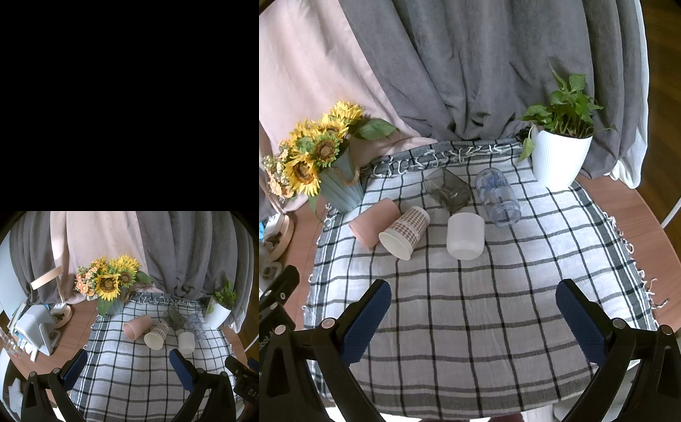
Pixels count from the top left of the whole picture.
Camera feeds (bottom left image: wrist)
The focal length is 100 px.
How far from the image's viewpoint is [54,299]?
1.938 feet

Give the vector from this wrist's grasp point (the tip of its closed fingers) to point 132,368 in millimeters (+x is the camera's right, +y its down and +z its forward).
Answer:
(14, 121, 172)

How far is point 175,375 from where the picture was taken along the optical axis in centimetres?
27.1

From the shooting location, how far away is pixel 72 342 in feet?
1.253

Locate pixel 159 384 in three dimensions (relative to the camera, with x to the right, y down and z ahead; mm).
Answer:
(98, 200, 257)

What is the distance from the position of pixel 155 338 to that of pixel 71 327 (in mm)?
402

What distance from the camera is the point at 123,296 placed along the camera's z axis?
42.5cm

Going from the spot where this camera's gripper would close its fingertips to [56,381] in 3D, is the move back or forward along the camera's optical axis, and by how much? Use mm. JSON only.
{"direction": "back", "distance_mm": 81}

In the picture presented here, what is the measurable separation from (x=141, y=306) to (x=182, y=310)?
23.9cm

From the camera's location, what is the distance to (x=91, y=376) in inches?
10.95

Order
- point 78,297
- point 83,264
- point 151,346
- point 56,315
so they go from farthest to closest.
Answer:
point 78,297 → point 56,315 → point 83,264 → point 151,346

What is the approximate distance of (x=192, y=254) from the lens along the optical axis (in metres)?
0.333

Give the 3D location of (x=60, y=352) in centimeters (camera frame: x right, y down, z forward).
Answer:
(-29.5, 13.5, 34.2)

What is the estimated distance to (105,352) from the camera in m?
0.346

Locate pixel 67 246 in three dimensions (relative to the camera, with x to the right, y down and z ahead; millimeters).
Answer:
(-340, -419, 359)

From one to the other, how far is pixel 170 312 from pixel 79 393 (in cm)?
50.8

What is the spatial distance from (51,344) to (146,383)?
1.305 feet

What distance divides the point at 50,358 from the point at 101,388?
265mm

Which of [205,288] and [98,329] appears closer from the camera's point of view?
[98,329]

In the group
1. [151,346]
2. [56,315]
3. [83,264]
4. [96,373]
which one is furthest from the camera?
[56,315]

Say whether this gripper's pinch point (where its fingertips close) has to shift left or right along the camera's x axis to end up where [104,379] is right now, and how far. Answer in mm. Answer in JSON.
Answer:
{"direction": "left", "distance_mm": 76}

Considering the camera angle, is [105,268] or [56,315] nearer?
[105,268]

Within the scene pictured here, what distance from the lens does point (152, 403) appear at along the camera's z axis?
0.213 meters

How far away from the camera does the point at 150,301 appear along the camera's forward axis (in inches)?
21.72

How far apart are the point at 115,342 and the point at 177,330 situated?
27.8 cm

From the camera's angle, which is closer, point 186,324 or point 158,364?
point 158,364

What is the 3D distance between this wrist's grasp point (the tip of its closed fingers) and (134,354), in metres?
0.227
